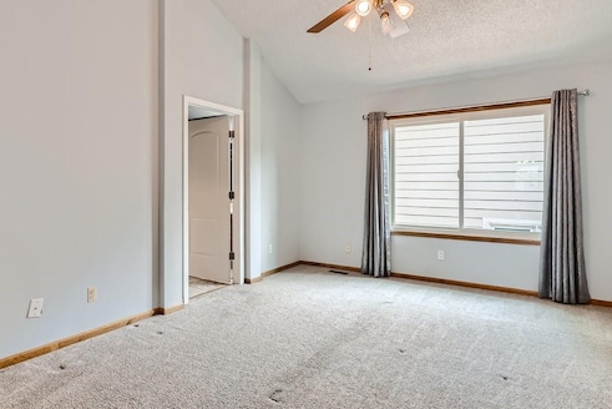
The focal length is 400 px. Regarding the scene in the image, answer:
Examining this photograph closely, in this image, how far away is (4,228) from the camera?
2.58 metres

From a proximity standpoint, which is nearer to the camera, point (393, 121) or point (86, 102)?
point (86, 102)

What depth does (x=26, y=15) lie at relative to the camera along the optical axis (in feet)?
8.59

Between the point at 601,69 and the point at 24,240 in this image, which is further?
the point at 601,69

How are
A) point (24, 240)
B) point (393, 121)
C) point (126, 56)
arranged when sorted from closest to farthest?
point (24, 240), point (126, 56), point (393, 121)

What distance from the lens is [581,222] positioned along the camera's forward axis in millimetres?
4210

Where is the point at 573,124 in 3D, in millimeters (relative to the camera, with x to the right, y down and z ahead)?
(2672, -815, 4149)

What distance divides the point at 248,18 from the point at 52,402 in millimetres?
3887

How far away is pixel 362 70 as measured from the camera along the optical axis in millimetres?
4858

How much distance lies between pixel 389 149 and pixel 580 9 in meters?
2.39

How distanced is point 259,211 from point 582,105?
3.65 meters

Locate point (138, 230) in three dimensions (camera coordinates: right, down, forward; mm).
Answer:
(-1517, 230, 3504)

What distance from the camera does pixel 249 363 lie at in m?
2.79

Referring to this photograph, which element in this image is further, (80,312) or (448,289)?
(448,289)

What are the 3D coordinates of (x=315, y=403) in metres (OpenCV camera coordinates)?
(0.05, 1.12, 2.31)

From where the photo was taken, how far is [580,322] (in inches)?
148

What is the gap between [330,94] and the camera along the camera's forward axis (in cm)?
550

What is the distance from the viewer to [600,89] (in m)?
4.14

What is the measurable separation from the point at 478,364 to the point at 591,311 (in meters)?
1.97

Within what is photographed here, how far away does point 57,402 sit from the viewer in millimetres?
2227

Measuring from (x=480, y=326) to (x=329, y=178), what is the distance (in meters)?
2.78

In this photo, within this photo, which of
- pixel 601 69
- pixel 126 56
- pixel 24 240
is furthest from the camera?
pixel 601 69

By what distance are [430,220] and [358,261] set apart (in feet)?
3.64
